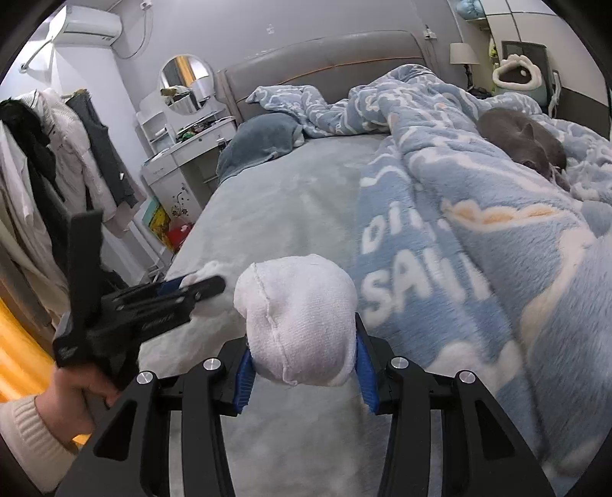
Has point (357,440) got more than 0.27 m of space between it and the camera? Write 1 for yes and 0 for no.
0
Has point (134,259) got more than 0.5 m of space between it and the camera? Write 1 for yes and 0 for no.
1
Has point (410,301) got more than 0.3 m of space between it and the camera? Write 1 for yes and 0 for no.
0
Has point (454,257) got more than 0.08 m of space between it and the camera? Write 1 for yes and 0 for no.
1
